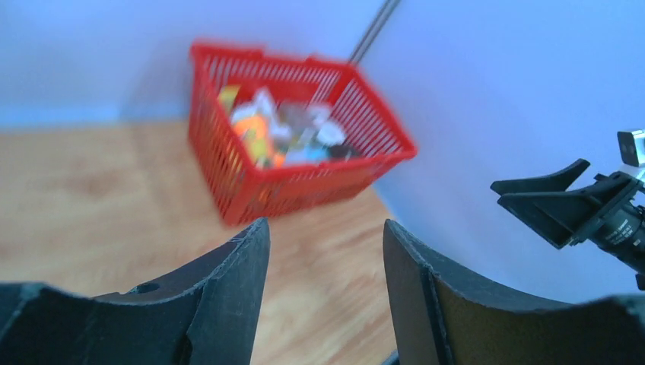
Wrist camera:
Depth to the spot at <249, 247>, please.
10.8 centimeters

Is the spot at <143, 53> more distant from the camera than 100 centimeters? Answer yes or no.
No

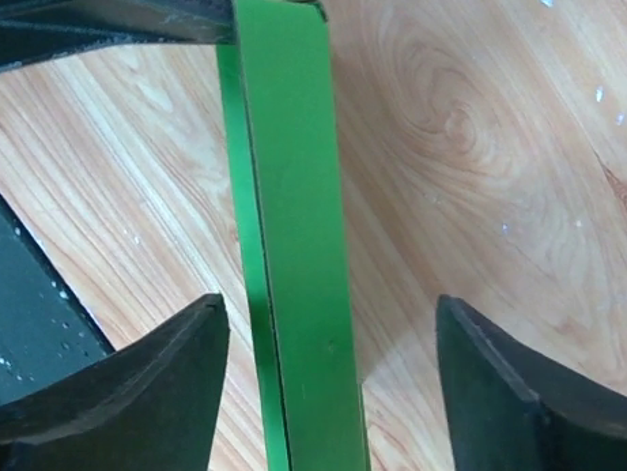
Depth to the spot at <44, 404>, please.
8.1 centimeters

Is the spot at <604, 360> more distant from the camera than 13 centimeters? Answer yes or no.
Yes

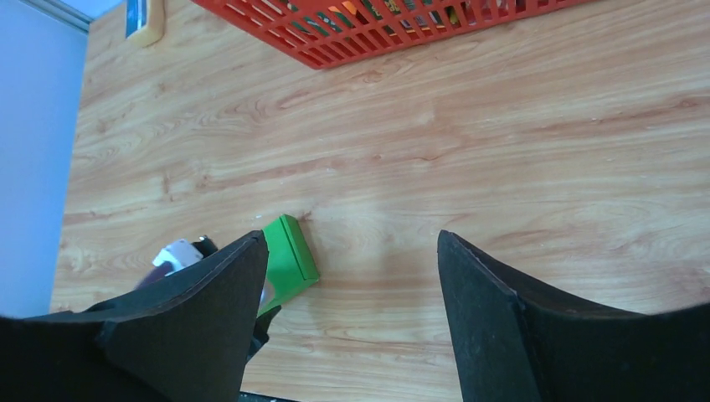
Depth to the spot at <382, 126>, please.
39.9 centimeters

Is the spot at <694, 199> more distant from the camera than 17 centimeters? Answer yes or no.
Yes

